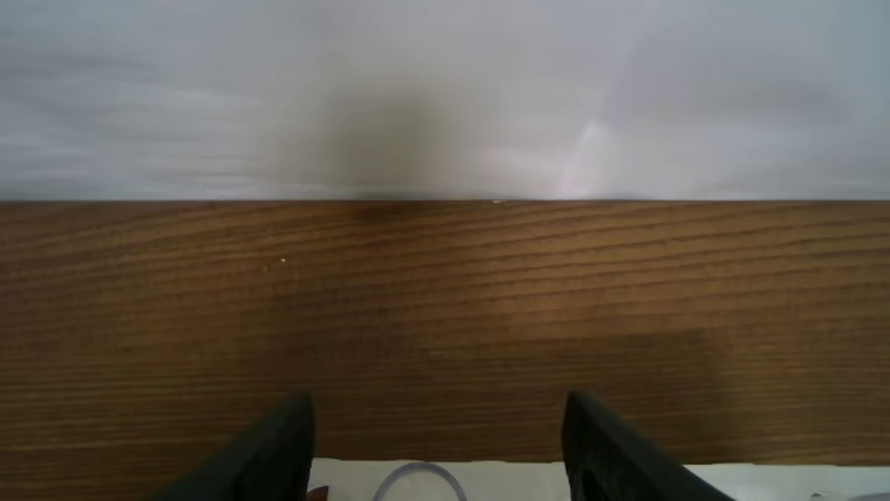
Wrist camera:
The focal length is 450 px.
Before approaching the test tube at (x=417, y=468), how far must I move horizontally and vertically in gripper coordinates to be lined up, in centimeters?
1.1 left and 9.2 down
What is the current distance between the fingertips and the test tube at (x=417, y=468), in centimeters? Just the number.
11.0
